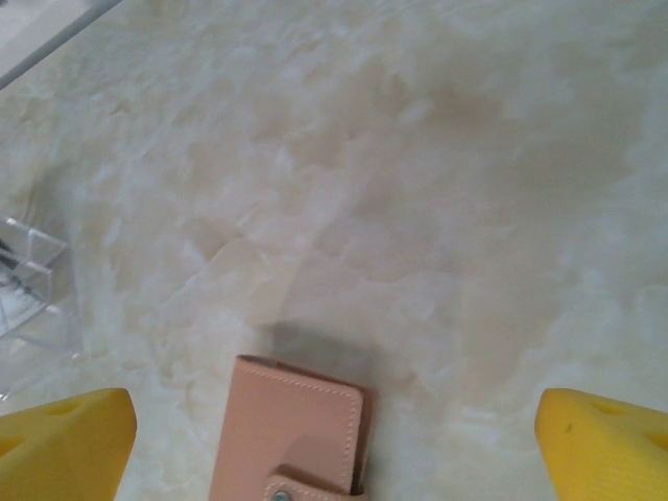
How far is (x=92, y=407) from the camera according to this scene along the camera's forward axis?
3.12 inches

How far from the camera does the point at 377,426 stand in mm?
186

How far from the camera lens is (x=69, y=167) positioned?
357 mm

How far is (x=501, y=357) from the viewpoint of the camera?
0.547 ft

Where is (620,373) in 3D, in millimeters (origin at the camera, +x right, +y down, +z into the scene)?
(104, 43, 147)

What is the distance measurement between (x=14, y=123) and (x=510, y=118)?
0.489 m

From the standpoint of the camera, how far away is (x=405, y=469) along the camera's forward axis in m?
0.177

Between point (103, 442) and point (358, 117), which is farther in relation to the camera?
point (358, 117)

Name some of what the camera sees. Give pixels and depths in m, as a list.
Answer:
- card holder [297, 423]: 0.179 m

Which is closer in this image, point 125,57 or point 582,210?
point 582,210

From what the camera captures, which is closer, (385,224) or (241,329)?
(385,224)

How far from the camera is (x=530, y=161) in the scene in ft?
0.574

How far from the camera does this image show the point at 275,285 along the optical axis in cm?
22.7

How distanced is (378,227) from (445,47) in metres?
0.096

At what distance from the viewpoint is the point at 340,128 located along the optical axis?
22.6cm

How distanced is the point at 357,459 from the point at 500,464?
0.058m

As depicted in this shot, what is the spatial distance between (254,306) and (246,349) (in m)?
0.024

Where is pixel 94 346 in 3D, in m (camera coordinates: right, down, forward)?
(-0.174, 0.066, 0.295)
